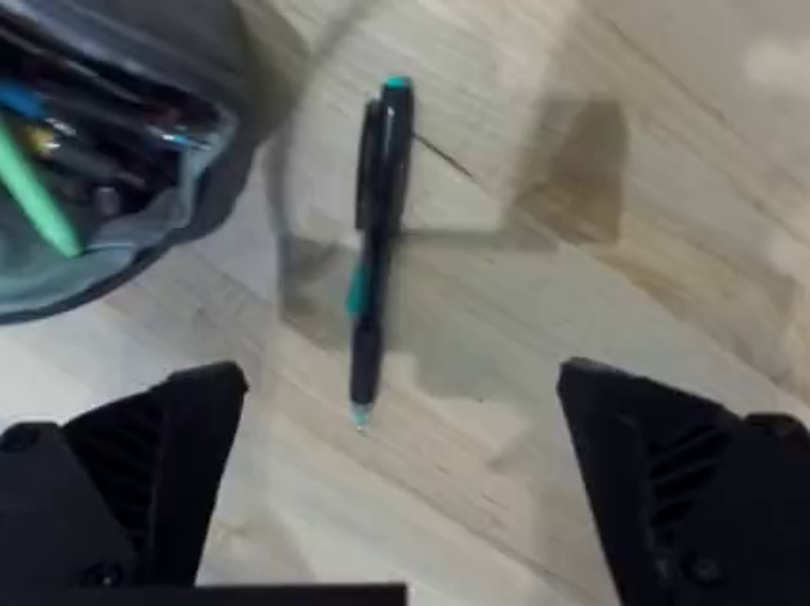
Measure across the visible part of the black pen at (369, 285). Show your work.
Physical size ≈ 14.0 cm
Opposite edges: (355, 420), (393, 78)
Size in the image = sqrt((393 - 355)^2 + (420 - 78)^2) = 344 px
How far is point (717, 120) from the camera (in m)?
0.23
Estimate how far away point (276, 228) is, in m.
0.27
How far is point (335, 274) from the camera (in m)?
0.28
